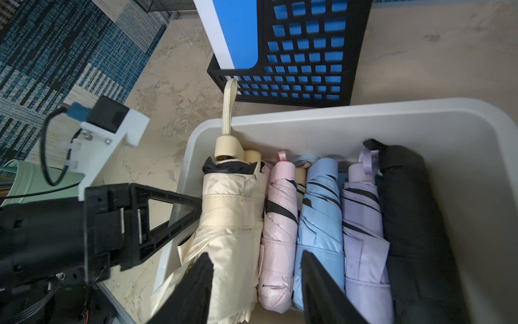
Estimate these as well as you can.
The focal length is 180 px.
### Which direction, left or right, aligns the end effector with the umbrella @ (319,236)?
Going by the photo, right.

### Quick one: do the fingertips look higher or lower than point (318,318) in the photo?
The fingertips are higher in the photo.

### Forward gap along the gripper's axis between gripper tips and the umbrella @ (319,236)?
Around 0.079 meters forward.

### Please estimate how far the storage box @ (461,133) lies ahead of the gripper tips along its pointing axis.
Estimated 0.084 meters.

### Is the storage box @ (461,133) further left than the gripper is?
No

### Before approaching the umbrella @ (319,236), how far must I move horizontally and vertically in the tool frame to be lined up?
Aligning the claw with the umbrella @ (319,236) in the gripper frame takes 0.067 meters right and 0.068 meters down.

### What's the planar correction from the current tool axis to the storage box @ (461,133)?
Move the gripper 0.170 meters right and 0.039 meters up.

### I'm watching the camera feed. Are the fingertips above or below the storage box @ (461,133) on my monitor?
The fingertips appear below the storage box @ (461,133) in the shot.

